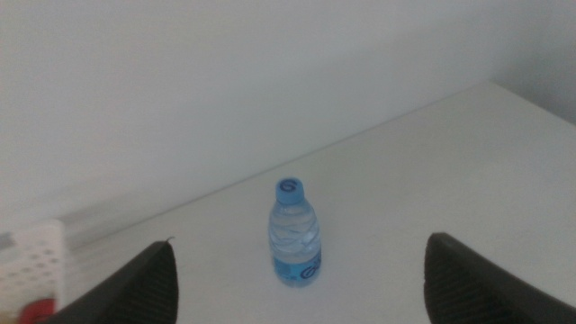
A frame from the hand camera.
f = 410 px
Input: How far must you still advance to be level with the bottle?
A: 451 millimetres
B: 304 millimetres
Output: B
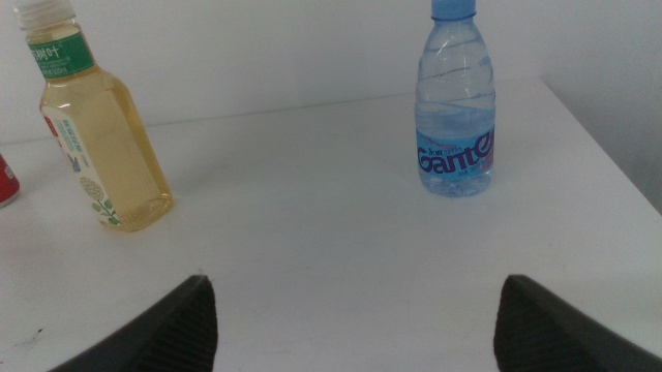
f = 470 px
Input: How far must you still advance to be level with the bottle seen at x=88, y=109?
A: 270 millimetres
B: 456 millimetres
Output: A
